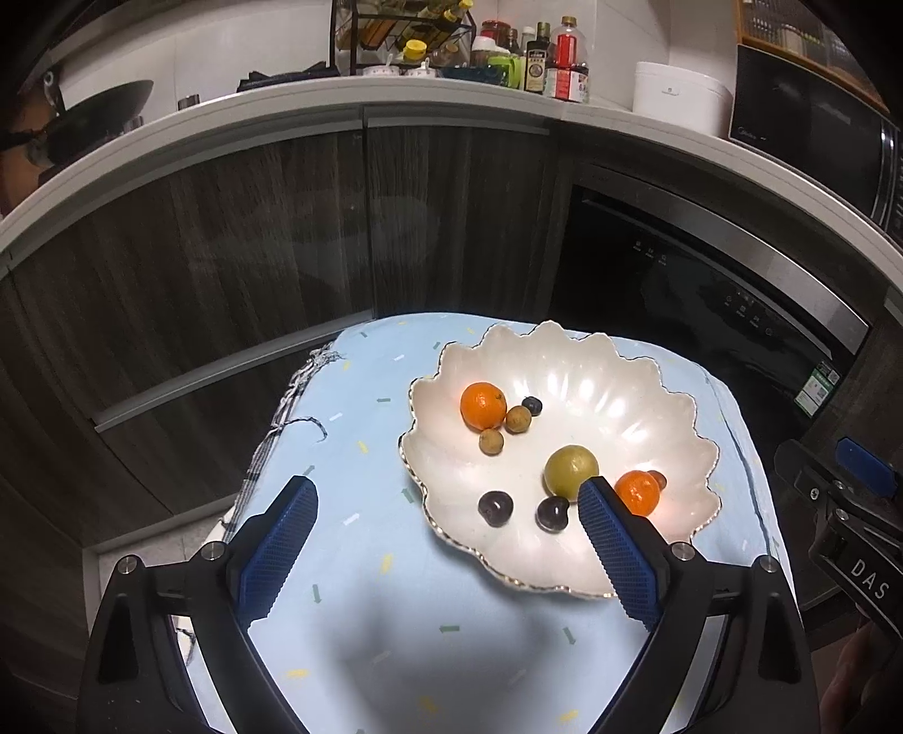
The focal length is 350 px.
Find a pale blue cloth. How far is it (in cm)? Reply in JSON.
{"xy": [412, 641], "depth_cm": 19.9}
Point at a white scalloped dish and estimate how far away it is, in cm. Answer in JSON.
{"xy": [609, 403], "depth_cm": 34.6}
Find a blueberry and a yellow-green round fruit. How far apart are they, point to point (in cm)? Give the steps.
Blueberry: pixel (496, 506), depth: about 25.7 cm
Yellow-green round fruit: pixel (571, 464), depth: about 26.2 cm
Gap in the image plane: about 6.8 cm
Depth gap = 26.2 - 25.7 = 0.5 cm
Straight-line distance = sqrt(gap in the image plane^2 + depth gap^2) = sqrt(6.8^2 + 0.5^2) = 6.8 cm
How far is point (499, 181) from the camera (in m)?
0.532
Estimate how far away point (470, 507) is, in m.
0.271
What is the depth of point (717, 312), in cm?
41.2
